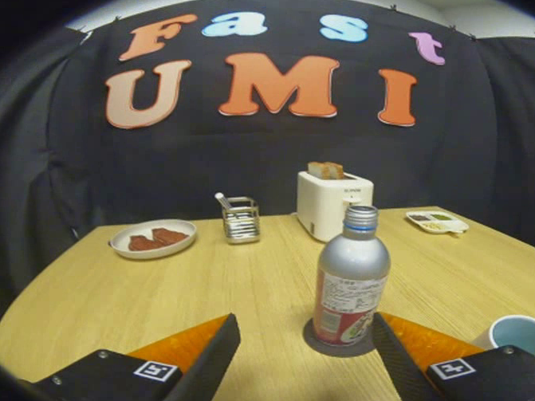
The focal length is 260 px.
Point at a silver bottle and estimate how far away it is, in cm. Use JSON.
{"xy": [350, 279], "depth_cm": 20.1}
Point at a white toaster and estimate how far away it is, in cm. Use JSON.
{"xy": [332, 202], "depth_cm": 49.0}
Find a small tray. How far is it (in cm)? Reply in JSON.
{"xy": [437, 222], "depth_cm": 60.7}
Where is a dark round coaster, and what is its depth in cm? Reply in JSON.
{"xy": [332, 344], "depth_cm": 24.9}
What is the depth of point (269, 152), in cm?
64.4
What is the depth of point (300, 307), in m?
0.319
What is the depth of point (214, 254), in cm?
45.3
